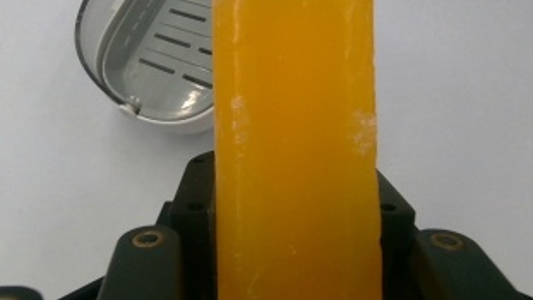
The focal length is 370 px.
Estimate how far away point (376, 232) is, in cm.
7.6
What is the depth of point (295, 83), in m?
0.075
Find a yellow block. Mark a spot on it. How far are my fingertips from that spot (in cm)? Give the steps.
Where the fingertips would meet: pixel (268, 176), depth ≈ 10.8 cm
Yellow block: pixel (299, 216), depth ≈ 7.5 cm
Forward = object depth - fingertip depth = 7.5 - 10.8 = -3.3 cm
Right of the fingertips ≈ 0.5 cm
Down from the fingertips ≈ 1.0 cm
Straight-line distance = √(forward² + right² + down²) = √((-3.3)² + 0.5² + 1.0²) = 3.5 cm
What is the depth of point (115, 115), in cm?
22.6
